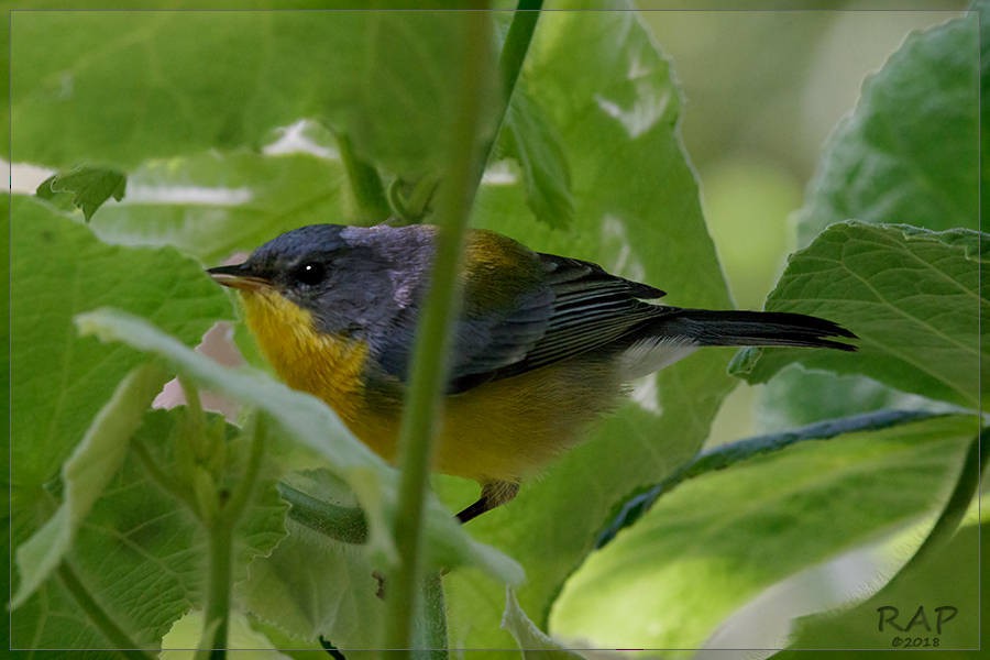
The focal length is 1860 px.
The physical width of the small bird seen at column 498, row 339 comes out to 46 millimeters.
The small bird seen at column 498, row 339 has a depth from the camera of 299 millimeters.
